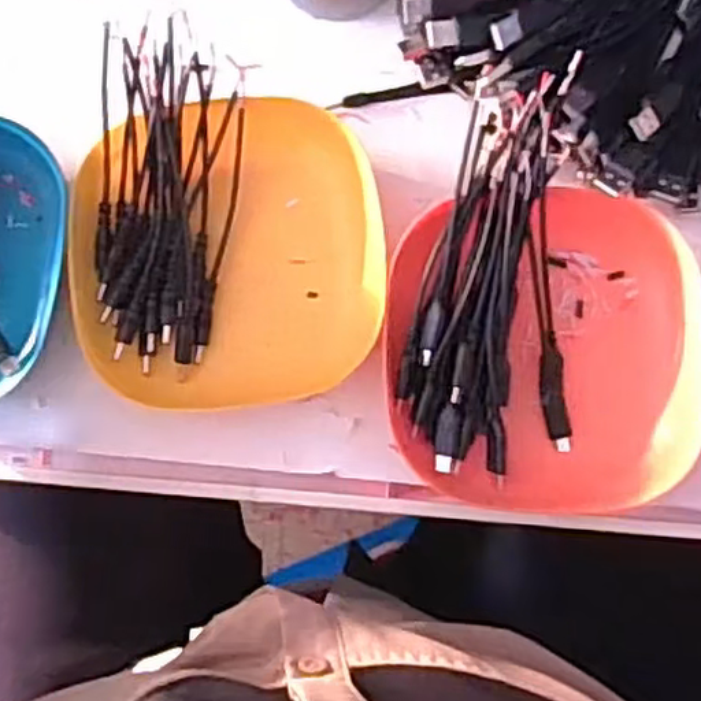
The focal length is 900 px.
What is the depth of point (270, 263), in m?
0.408
